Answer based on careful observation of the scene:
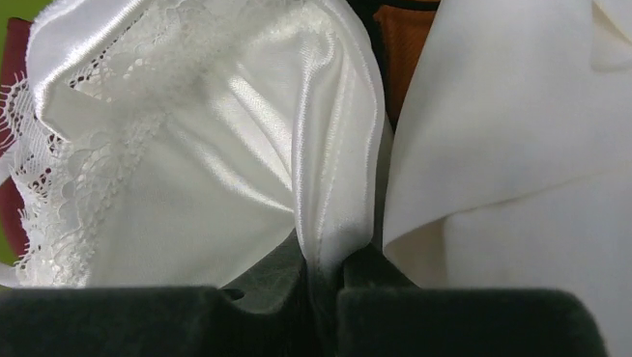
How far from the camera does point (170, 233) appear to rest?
0.14m

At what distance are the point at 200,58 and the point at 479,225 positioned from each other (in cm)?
10.4

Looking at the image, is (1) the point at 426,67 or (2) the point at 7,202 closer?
(1) the point at 426,67

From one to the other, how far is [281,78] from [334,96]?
0.02 m

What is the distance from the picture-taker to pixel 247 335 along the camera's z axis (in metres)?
0.05

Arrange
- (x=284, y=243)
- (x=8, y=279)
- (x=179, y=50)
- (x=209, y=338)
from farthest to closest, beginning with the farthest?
(x=8, y=279), (x=179, y=50), (x=284, y=243), (x=209, y=338)

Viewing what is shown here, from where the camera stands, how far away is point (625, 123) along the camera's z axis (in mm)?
121

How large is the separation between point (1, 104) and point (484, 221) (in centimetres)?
20.4

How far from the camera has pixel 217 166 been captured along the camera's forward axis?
0.14 m

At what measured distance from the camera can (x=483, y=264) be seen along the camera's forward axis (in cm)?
13.6

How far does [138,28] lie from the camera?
12.3 centimetres

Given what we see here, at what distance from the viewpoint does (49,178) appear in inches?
5.30

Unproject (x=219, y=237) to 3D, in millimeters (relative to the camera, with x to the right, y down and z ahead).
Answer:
(-31, 19, 142)

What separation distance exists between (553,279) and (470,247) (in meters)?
0.03

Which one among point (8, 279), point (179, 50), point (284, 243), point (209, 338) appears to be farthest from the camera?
point (8, 279)

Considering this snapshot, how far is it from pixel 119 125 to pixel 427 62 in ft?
0.34

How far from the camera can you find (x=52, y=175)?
5.26 inches

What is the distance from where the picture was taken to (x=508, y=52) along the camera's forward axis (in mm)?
126

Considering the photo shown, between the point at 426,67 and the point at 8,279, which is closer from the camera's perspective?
the point at 426,67

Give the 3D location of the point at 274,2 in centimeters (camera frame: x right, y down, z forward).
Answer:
(-1.1, -4.9, 11.6)

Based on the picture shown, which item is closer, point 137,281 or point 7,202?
point 137,281

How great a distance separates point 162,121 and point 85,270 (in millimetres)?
53

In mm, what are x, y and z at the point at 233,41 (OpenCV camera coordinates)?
(-25, -41, 126)
